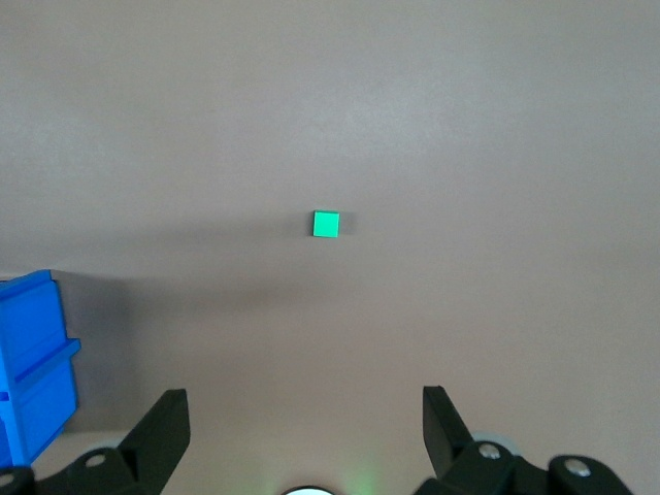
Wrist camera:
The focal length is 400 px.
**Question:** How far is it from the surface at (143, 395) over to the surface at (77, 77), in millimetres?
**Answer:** They're about 498 mm apart.

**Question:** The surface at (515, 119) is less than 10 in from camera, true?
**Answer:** Nope

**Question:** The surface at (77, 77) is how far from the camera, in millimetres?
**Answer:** 554 mm.

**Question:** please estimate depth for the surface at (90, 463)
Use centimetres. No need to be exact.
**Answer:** It's about 10 cm away.

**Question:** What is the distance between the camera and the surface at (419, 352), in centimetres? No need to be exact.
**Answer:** 66 cm.

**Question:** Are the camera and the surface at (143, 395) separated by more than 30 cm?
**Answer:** Yep

